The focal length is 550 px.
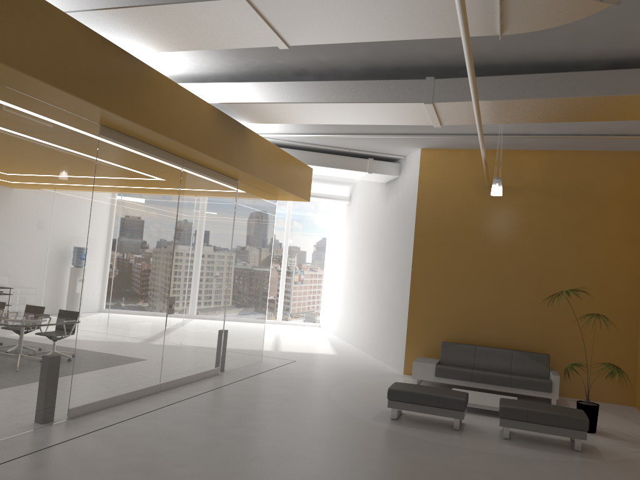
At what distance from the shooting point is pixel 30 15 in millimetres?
4676

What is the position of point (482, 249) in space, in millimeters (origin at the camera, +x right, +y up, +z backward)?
(3117, -174, -10612)

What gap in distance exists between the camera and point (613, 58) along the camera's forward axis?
6174 mm

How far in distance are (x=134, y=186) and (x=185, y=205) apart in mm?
1183

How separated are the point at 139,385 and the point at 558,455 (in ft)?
17.1

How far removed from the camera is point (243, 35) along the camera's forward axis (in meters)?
5.49

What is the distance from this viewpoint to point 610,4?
4214 mm

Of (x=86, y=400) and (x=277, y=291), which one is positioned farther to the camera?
(x=277, y=291)

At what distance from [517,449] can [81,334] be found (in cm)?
516

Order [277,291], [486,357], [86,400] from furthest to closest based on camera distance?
[277,291]
[486,357]
[86,400]

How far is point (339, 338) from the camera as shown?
1601 centimetres

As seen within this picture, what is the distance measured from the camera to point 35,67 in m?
4.76

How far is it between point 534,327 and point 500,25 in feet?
22.7

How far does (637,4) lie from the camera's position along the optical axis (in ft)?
16.4

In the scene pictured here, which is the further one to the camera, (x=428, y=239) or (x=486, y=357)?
(x=428, y=239)

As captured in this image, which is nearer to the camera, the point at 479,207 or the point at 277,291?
the point at 479,207

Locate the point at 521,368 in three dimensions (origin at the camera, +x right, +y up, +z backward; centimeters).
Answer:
(355, -226, -977)

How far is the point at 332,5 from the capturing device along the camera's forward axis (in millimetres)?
4713

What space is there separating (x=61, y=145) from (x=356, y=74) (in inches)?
148

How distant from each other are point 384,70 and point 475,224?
456 cm

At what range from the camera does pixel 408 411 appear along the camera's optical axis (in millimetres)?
7820

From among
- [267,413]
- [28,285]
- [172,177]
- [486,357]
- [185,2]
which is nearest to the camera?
[185,2]

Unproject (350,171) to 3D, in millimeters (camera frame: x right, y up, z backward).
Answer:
(679, 1503, -12170)
